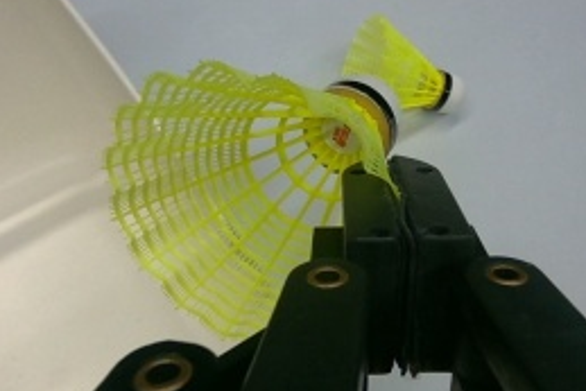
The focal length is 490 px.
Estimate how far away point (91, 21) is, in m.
0.33
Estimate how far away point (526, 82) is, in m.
0.37
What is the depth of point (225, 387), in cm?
6.5
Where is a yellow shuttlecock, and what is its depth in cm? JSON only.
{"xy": [383, 57], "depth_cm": 29.1}
